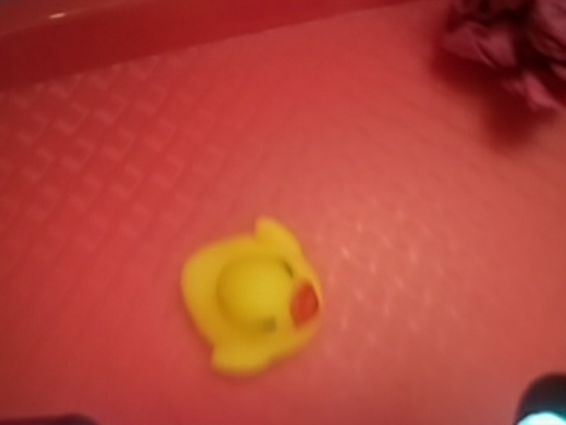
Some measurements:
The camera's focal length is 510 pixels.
Q: Depth reading at the spot at pixel (252,360) in cm? Round it.
A: 14
Q: Tell me how far into the scene the spot at pixel (10,44) sits, measured from the camera. Use cm. Round it.
A: 15
Q: Work out how far the spot at pixel (118,198) is from the spot at pixel (328,390). Use cm. Round it.
A: 8
Q: Please determine whether the spot at pixel (328,390) is closer to the camera than the spot at pixel (271,31). Yes or no?
A: yes
Q: In this picture, how far from the camera is the spot at pixel (85,59) in cm? Round it.
A: 16
Q: The spot at pixel (118,198) is how far from the camera in cm? Round it.
A: 15
